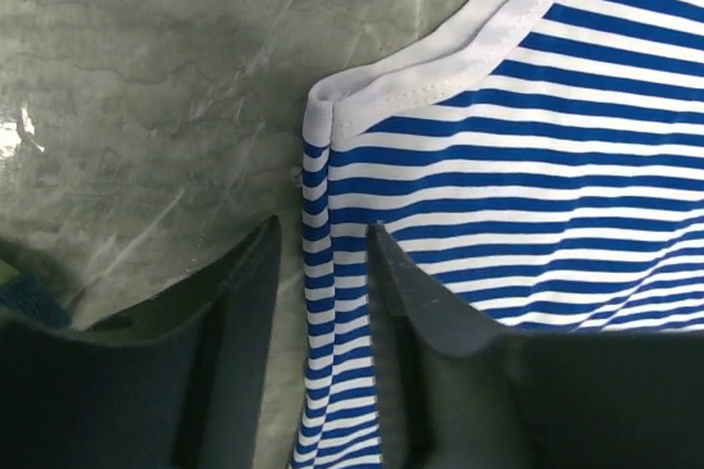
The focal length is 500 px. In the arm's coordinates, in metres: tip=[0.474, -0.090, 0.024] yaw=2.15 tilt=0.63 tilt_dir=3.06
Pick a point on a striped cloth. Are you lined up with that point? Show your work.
Striped cloth: at (553, 151)
Spot straight below the gripper: (315, 224)
Error right in the image: about 0.090 m
Error up in the image: about 0.013 m
Image right, in the arm's axes = (cos(yaw), sin(yaw)) = (cos(2.15), sin(2.15)) = (-0.547, 0.837)
Image up, in the arm's axes = (-sin(yaw), cos(yaw)) = (-0.837, -0.547)
Move = error right * image right + error up * image up = 0.090 * (-0.547, 0.837) + 0.013 * (-0.837, -0.547) = (-0.060, 0.068) m
New position = tip + move = (0.474, -0.090) + (-0.060, 0.068) = (0.414, -0.022) m
Distance to move = sqrt((-0.060)^2 + 0.068^2) = 0.091 m
Lined up (within 0.02 m)? 0.091 >= 0.02, so no
